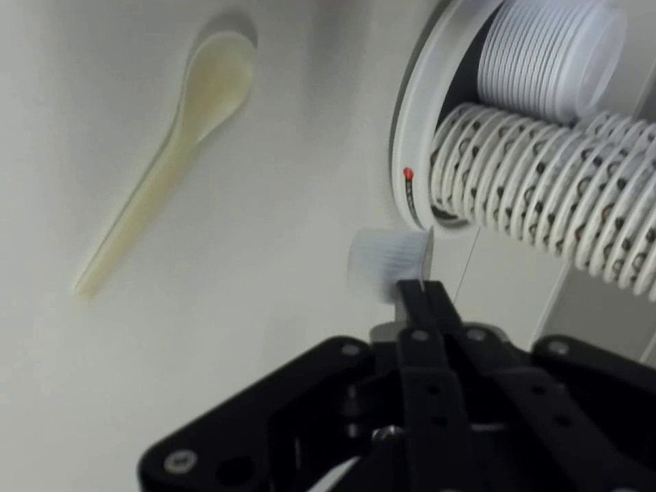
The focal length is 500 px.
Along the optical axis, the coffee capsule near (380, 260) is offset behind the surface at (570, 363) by 6.9 cm.
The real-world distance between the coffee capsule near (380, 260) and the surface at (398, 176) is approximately 20.1 cm.
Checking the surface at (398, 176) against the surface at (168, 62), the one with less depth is the surface at (168, 62).
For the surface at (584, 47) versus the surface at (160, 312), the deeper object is the surface at (584, 47).
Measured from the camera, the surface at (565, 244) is 32.0 cm away.
